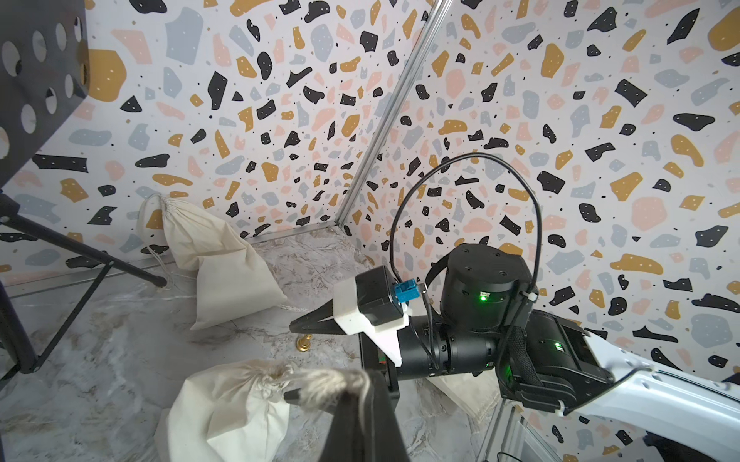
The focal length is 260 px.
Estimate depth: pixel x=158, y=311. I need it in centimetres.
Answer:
The depth is 48 cm.
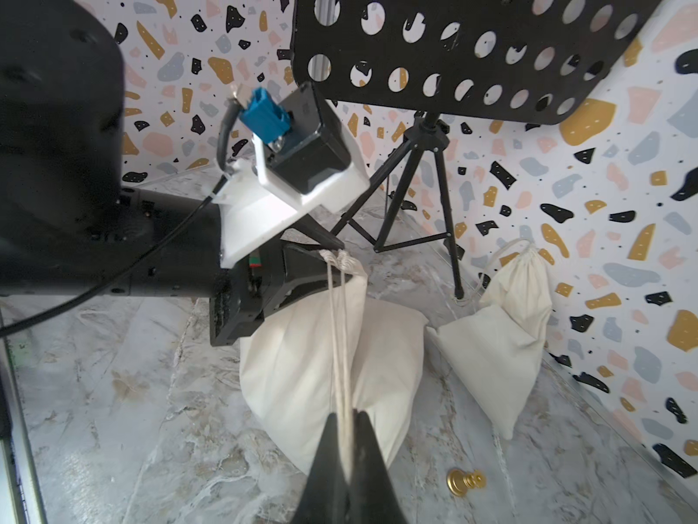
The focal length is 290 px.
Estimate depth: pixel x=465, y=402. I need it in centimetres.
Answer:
The depth is 49 cm.
